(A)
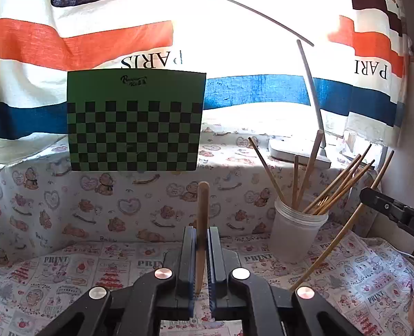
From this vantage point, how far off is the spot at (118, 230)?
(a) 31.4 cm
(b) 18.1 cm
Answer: (a)
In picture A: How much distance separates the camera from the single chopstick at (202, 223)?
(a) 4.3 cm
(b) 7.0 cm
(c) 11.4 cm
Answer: (c)
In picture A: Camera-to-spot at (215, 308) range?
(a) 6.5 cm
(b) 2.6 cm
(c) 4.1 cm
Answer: (a)
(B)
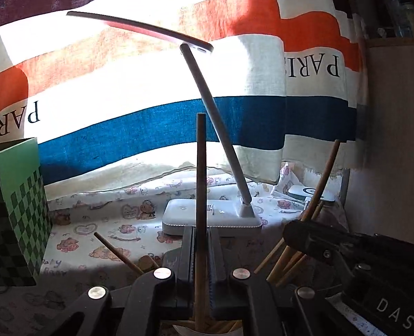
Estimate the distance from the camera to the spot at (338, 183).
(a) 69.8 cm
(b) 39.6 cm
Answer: (b)
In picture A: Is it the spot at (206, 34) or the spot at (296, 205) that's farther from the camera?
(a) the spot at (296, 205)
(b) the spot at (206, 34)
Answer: (b)
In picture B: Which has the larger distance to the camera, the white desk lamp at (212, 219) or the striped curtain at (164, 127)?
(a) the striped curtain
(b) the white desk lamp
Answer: (a)
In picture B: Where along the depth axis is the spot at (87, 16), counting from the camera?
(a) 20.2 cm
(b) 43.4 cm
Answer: (a)
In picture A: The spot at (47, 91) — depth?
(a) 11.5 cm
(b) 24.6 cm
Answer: (b)
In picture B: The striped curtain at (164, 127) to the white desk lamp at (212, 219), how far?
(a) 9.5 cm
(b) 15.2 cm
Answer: (b)
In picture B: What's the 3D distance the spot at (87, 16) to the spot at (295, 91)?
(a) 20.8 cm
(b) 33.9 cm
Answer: (b)
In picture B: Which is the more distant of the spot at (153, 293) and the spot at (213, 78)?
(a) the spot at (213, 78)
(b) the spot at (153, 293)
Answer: (a)
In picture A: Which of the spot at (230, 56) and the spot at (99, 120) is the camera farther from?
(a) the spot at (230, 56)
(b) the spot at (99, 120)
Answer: (a)
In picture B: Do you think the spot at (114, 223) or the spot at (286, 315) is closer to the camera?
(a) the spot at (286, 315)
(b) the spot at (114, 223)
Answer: (a)
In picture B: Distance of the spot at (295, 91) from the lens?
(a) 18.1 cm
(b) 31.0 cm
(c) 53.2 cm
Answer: (b)
